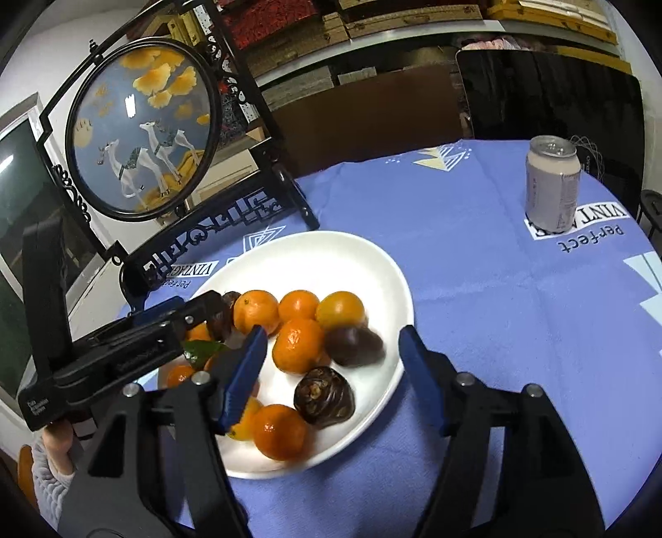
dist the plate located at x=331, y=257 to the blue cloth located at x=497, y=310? 17.1 cm
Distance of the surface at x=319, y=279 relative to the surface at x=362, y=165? 29.1 cm
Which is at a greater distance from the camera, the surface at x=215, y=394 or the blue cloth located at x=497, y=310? The blue cloth located at x=497, y=310
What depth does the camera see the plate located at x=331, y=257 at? 26.8 cm
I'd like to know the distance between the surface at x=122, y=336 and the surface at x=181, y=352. 3.5 cm
